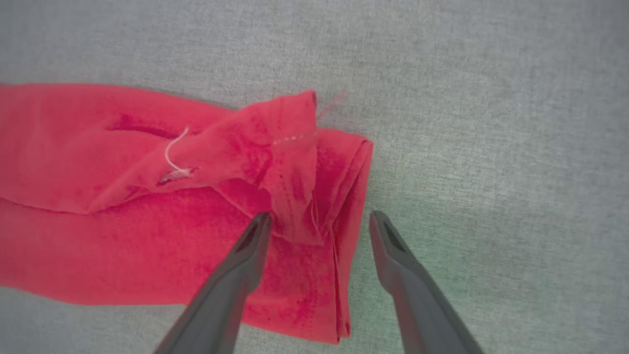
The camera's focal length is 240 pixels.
sensor-to-surface at x=526, y=17 distance: 119 mm.
the surface at x=440, y=141 depth estimate: 119 mm.
estimated depth of the surface at x=79, y=178: 130 mm.
depth to the surface at x=90, y=105: 132 mm.
depth at the surface at x=482, y=271: 115 mm.
the surface at x=361, y=242 depth value: 123 mm.
distance camera to the surface at x=293, y=300: 120 mm.
